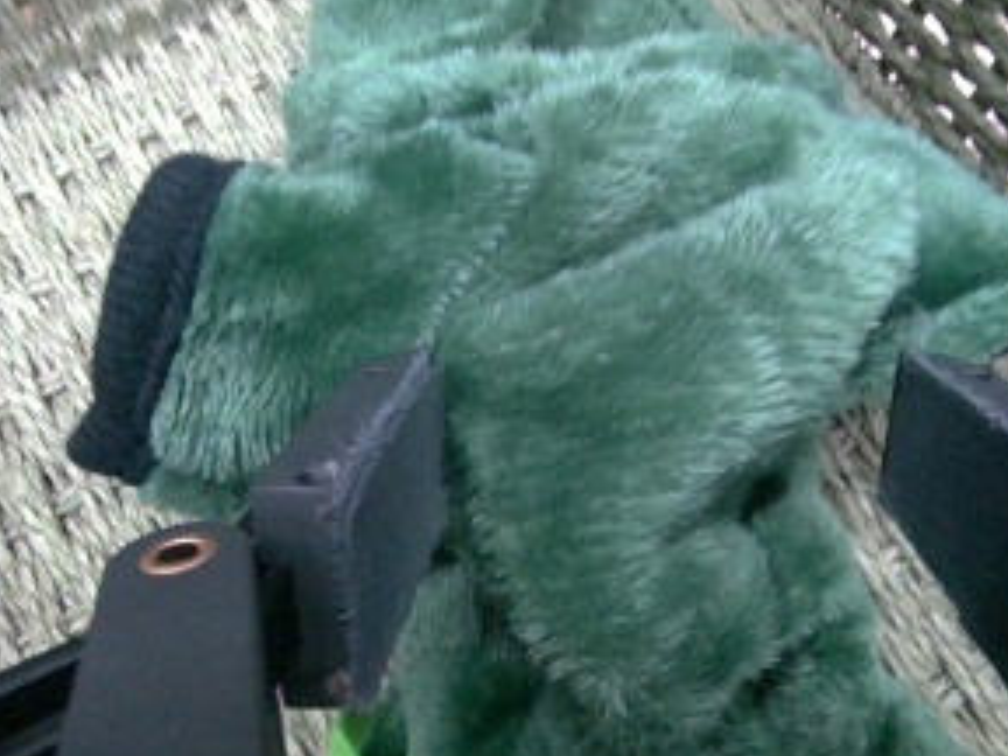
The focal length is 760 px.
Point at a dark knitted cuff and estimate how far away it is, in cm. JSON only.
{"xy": [145, 309], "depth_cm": 10.1}
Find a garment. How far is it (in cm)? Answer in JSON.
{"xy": [645, 337], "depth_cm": 9.8}
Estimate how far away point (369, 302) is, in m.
0.101
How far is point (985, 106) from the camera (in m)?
0.165
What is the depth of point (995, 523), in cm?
7.9
